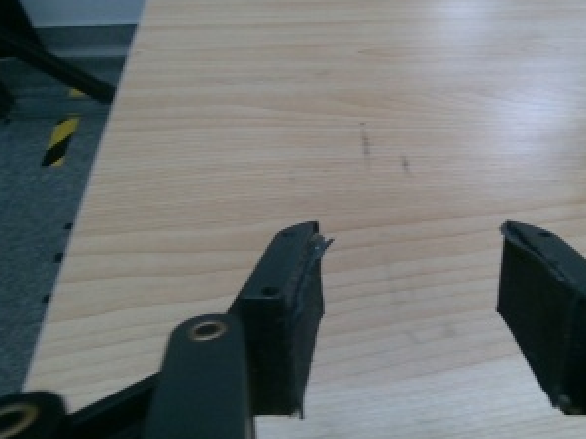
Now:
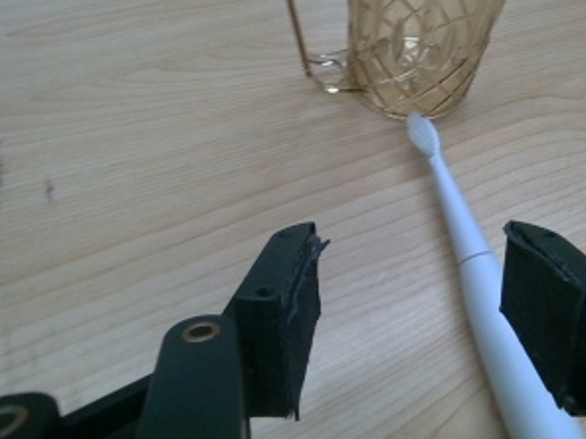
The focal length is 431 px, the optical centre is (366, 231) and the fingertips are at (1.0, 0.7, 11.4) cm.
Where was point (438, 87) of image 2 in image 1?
out of view
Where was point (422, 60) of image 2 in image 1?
out of view
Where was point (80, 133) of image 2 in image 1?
[423, 128]
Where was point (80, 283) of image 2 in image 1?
[440, 239]
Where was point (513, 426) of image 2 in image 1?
out of view
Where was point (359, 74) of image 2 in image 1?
out of view
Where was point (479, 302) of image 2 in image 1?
out of view
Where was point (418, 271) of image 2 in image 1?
out of view
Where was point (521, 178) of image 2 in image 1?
out of view
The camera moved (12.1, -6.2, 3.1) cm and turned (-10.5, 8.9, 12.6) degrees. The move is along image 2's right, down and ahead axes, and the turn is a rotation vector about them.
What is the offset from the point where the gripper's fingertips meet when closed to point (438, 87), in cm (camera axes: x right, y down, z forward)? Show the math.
Same point in image 1: out of view, so can't triangulate
Depth by eye ≈ 21.7 cm
Right of the camera = (x - centre x) × depth / focal length = (438 - 366) × 21.7 / 431 = 3.6 cm
Down from the camera = (y - centre y) × depth / focal length = (87 - 231) × 21.7 / 431 = -7.3 cm
From the fingertips = (right, down, depth) - fingertips = (3.6, -7.3, 21.7) - (1.0, 0.7, 11.4) = (2.6, -8.0, 10.3) cm
Between the fingers? no
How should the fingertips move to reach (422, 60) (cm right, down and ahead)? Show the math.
Same point in image 1: out of view, so can't triangulate
Depth by eye ≈ 19.9 cm
Right of the camera = (x - centre x) × depth / focal length = (422 - 366) × 19.9 / 431 = 2.6 cm
Down from the camera = (y - centre y) × depth / focal length = (60 - 231) × 19.9 / 431 = -7.9 cm
From the fingertips = (right, down, depth) - fingertips = (2.6, -7.9, 19.9) - (1.0, 0.7, 11.4) = (1.6, -8.6, 8.5) cm
Between the fingers? no
